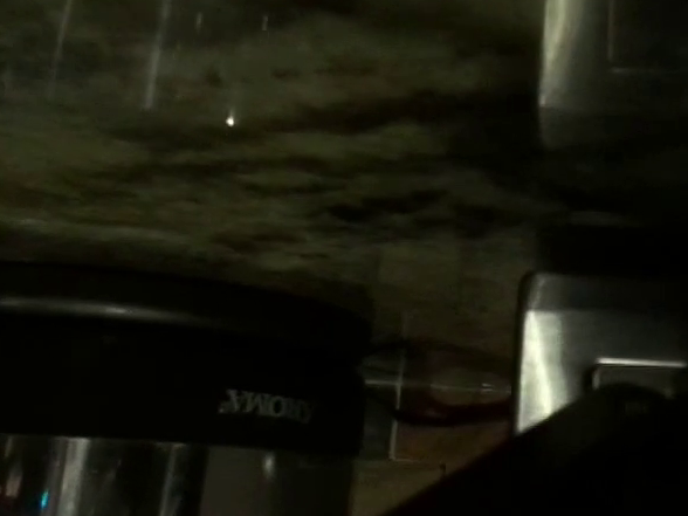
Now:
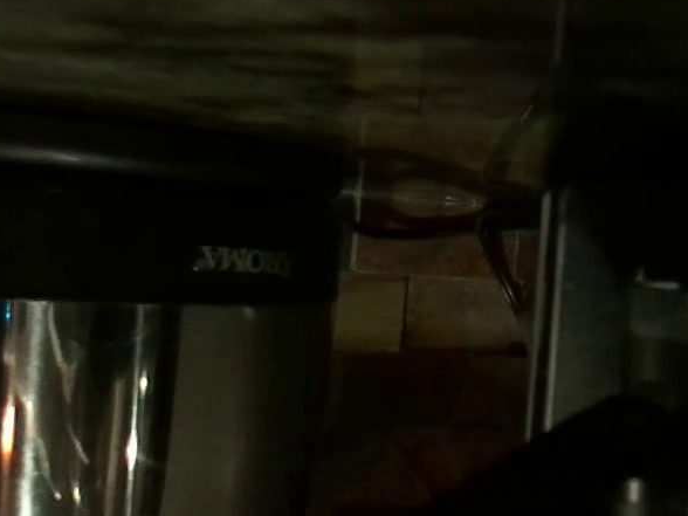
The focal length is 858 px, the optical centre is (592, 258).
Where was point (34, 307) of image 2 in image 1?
[73, 443]
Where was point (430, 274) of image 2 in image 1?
[467, 461]
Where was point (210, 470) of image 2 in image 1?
out of view
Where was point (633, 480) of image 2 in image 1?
on the gripper
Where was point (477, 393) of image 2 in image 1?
out of view
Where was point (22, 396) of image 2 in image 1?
out of view
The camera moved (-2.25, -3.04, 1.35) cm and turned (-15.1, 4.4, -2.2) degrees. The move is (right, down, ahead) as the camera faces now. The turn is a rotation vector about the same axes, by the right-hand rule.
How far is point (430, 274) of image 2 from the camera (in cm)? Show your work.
Same point in image 1: (467, 461)
Lens distortion: small
Corrected for the turn = (467, 461) rotated by (15.1, -4.4, 2.2) degrees = (399, 226)
Shift in y = 226 − 274 = -48 px
Pixels from centre = 226 − 258 = -32 px
Depth = (focal length × move down − pixels from centre × move ahead) ÷ shift = (858 × (-3.04) − (-32) × 1.35) ÷ (-48) = (-2608.32 − (-43.2)) ÷ (-48) = -2565.12 ÷ (-48) = 53.4 cm
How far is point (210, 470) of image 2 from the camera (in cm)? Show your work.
Same point in image 1: out of view, so can't triangulate
Estimated depth ≈ 28.1 cm
